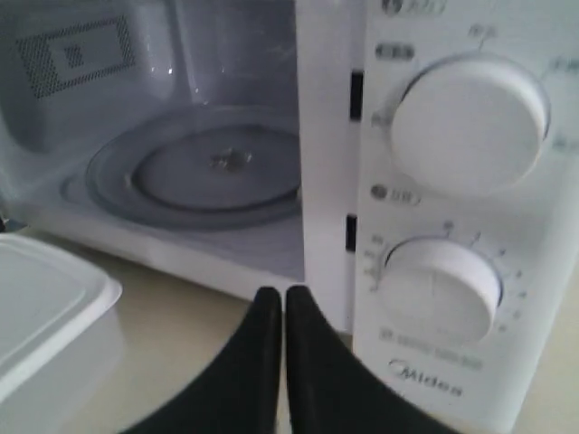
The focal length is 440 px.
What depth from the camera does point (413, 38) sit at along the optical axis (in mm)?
144

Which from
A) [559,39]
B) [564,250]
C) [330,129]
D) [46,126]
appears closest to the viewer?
[559,39]

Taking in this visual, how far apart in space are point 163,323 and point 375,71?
0.244m

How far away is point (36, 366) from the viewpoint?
223mm

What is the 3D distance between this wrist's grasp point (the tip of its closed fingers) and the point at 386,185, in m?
0.076

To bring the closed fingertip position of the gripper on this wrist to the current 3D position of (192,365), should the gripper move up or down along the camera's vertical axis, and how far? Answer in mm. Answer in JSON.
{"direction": "down", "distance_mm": 76}

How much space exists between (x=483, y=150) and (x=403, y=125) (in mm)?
26

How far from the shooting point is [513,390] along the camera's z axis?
200mm

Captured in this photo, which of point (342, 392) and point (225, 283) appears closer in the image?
point (342, 392)

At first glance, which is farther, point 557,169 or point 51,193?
point 51,193

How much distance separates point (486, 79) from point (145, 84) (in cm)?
47.8

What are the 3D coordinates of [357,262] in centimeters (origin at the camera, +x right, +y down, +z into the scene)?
(3.1, 2.9, 20.0)

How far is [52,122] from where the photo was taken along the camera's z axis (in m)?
0.431

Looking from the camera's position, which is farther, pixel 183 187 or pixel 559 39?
pixel 183 187

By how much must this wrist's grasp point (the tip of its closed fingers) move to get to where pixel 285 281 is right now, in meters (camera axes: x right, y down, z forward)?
(-0.001, 0.021, 0.162)

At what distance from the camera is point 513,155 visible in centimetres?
13.4

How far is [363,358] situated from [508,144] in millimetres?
142

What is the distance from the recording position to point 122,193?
0.366 meters

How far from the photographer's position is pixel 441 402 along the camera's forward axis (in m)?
0.219

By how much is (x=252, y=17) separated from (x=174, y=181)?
0.806ft

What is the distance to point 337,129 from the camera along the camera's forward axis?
0.619ft

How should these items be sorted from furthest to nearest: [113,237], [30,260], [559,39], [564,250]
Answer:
[113,237] > [30,260] > [564,250] > [559,39]

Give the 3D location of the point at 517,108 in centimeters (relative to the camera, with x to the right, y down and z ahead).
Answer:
(6.5, -2.5, 12.8)

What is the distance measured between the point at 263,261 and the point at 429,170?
167mm

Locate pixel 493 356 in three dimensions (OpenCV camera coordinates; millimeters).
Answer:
(87, 67, 191)

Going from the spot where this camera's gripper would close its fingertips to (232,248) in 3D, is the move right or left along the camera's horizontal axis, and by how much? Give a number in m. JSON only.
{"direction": "left", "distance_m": 0.039}

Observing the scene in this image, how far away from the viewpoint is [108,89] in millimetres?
494
